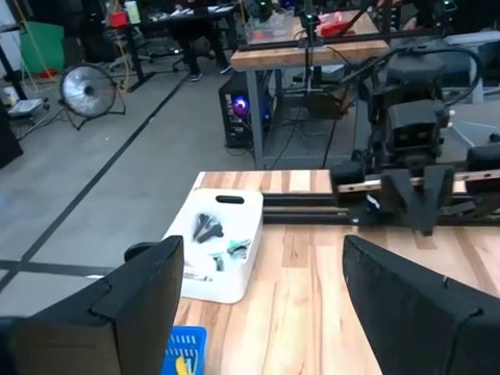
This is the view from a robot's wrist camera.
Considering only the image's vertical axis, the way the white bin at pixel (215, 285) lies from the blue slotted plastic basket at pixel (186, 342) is up.
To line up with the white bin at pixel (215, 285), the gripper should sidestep left.
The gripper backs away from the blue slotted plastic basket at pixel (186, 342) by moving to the right.
